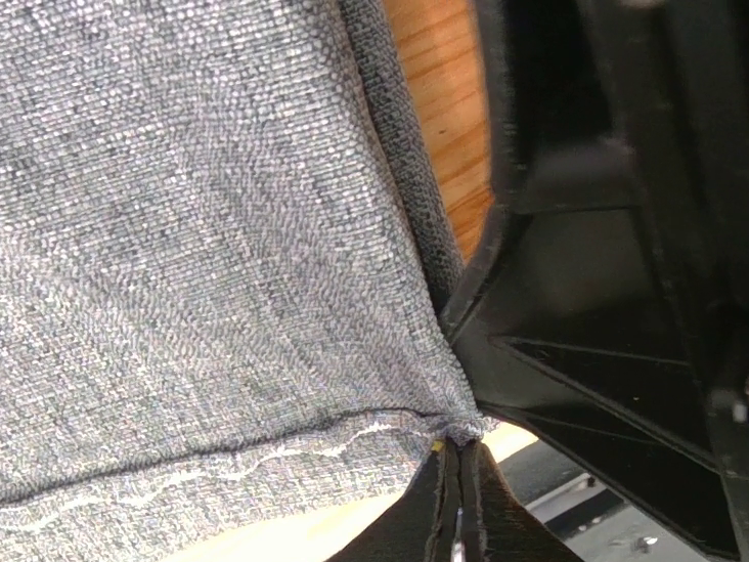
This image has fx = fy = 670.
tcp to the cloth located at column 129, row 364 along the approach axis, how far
0.3 inches in the pointing direction.
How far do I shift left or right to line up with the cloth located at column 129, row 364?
Close to 2.7 inches left.
